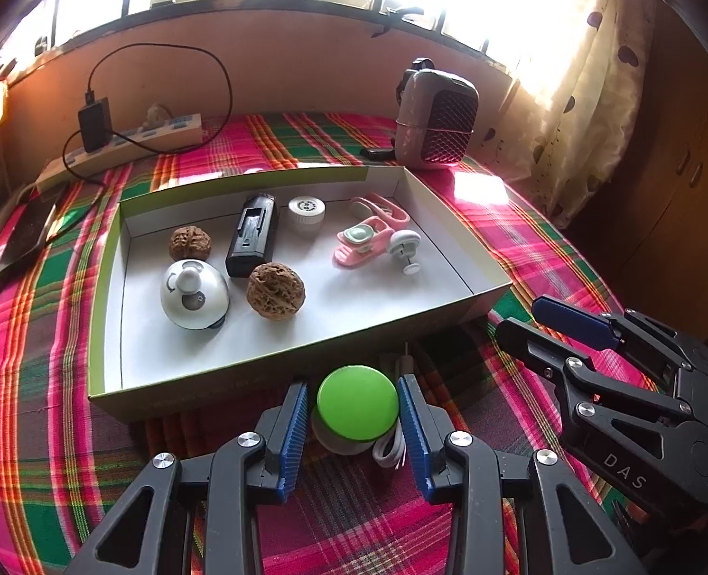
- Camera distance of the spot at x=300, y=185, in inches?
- approx. 8.7 in
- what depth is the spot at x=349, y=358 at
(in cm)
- approx. 14.3 cm
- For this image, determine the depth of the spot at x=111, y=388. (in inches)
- approx. 3.8 in
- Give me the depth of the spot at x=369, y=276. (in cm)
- approx. 19.8 cm
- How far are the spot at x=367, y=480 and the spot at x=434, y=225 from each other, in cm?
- approx. 19.4 cm
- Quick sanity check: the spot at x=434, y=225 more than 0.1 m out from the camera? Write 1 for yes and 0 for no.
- 1
